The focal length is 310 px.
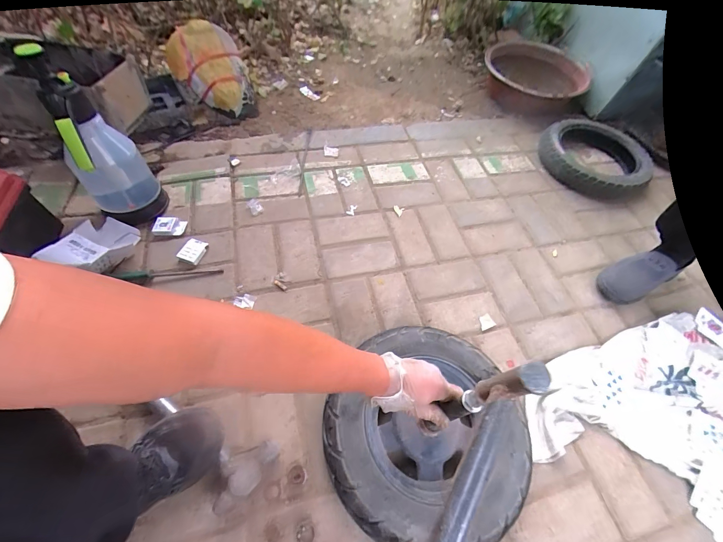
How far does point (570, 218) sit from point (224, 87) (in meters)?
1.162

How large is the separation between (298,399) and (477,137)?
103.7cm

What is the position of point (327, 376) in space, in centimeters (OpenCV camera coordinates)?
(-3.6, 11.4, 32.9)

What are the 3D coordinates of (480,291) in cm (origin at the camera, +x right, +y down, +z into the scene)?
(29.5, 5.1, 76.0)

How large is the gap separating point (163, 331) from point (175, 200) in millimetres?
739

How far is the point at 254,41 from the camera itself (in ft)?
4.159

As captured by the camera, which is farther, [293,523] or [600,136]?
[600,136]

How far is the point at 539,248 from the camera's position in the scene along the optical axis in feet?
2.782

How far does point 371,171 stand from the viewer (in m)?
0.961

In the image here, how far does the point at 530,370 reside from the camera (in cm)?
27.2

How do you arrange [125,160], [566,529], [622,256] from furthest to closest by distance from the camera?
[622,256] > [125,160] > [566,529]

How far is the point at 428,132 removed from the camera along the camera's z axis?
1105mm

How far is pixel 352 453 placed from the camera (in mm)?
478

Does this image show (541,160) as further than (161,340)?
Yes

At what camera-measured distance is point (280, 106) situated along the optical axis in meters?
1.146

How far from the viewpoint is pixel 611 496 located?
1.776 feet

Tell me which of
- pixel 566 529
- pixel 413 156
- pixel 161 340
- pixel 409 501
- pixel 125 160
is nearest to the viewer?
pixel 161 340

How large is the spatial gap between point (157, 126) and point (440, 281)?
3.331 ft

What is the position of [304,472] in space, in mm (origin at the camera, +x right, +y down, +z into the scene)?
(-97, 344, 524)

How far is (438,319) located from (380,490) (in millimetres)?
361

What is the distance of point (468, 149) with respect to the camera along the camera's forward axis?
1070 mm

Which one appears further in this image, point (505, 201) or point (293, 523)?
point (505, 201)

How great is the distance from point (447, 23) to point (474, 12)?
0.457ft
